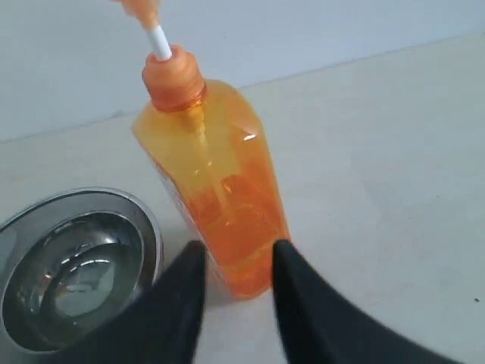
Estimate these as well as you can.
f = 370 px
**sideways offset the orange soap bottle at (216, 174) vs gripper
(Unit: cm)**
Left by 1.4 cm.

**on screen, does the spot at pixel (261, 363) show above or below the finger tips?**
Below.

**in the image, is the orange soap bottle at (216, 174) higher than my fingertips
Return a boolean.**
True.

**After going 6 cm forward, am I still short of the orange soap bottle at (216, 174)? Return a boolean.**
True

